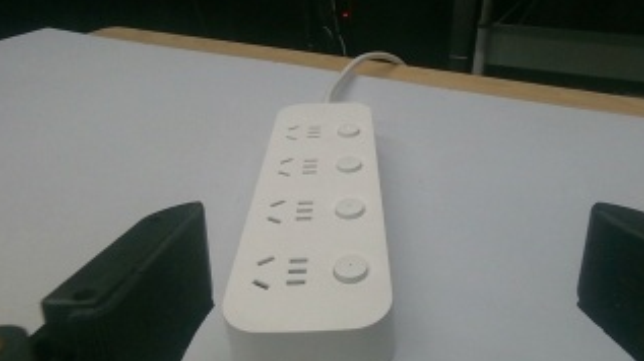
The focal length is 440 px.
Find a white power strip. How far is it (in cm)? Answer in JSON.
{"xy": [307, 305], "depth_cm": 17.1}
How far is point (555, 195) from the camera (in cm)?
27.9
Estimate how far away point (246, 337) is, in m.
0.165
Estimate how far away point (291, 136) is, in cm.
28.4
